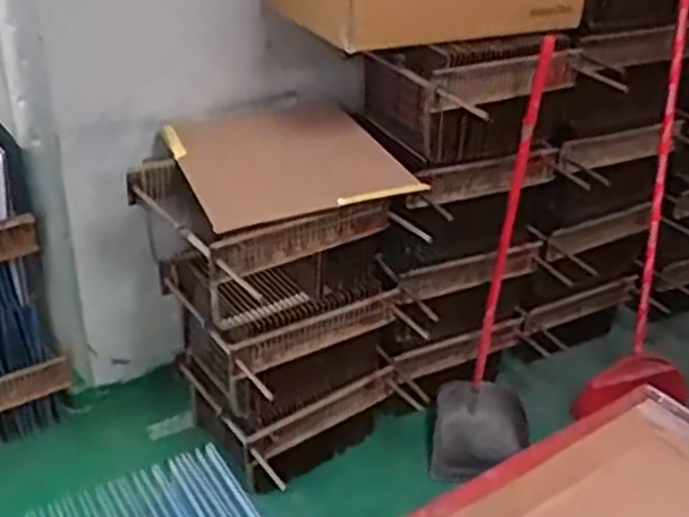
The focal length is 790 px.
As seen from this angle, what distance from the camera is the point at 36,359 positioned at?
1960mm

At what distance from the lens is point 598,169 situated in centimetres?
184.4

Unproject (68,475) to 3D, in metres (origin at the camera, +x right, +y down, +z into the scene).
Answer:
(-0.703, 0.553, 2.049)

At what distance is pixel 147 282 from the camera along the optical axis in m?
2.003

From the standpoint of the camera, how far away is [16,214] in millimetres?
1770

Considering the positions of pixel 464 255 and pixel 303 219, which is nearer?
pixel 303 219

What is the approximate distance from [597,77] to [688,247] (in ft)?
2.318

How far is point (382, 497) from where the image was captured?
1.887 metres

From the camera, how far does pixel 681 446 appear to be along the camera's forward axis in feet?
4.204

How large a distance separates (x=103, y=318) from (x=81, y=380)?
6.81 inches

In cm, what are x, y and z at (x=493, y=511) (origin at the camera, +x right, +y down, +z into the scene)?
(21.9, 37.1, 115.8)

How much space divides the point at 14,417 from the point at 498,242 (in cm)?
124.6

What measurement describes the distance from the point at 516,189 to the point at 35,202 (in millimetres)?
1092

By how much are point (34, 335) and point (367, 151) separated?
91.3 centimetres

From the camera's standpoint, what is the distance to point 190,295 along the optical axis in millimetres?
1823

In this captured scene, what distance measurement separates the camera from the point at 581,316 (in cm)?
208.5

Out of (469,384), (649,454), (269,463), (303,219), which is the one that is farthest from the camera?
(469,384)

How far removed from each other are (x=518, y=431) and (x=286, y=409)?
2.120 feet

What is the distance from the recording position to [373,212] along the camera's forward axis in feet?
5.319

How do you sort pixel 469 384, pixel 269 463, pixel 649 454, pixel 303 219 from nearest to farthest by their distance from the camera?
pixel 649 454 < pixel 303 219 < pixel 269 463 < pixel 469 384

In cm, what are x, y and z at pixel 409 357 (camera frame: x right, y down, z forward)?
(16.1, 24.5, 195.6)

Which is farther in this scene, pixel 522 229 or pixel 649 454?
pixel 522 229
